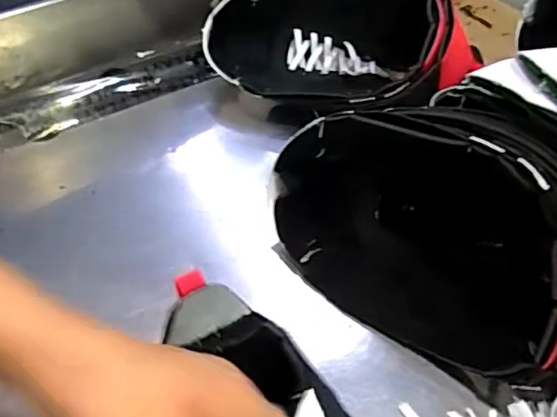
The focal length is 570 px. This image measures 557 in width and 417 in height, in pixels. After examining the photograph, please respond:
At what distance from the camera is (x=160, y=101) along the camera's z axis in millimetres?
619

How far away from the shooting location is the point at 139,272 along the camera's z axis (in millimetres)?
492

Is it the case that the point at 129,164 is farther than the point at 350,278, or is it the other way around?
the point at 129,164

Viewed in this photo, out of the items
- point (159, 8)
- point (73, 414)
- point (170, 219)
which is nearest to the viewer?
point (73, 414)

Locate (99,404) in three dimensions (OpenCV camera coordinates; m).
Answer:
(-0.068, 0.074, 0.221)

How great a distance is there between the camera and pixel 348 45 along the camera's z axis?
616 millimetres

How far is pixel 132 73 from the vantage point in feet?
2.069

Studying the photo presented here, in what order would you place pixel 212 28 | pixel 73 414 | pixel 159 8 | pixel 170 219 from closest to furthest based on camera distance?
pixel 73 414 < pixel 170 219 < pixel 212 28 < pixel 159 8

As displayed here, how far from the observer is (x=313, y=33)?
612mm

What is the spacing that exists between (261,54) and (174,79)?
10.5 centimetres

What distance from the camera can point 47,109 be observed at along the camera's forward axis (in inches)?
23.09

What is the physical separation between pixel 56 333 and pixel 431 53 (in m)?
0.414

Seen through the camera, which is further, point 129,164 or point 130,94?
point 130,94

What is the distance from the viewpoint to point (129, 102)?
61.6cm

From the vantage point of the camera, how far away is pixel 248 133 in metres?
0.588

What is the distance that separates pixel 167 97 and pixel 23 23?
0.157 meters

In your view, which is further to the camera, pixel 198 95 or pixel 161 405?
pixel 198 95

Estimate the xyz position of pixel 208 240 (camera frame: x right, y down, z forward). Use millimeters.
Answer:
(-63, 28, 514)

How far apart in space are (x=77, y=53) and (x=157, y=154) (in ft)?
0.556

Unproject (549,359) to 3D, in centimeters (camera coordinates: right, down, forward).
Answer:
(14.9, 8.3, 31.8)

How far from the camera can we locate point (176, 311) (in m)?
0.316

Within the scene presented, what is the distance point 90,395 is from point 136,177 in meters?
0.338

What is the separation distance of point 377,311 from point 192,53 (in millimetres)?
388
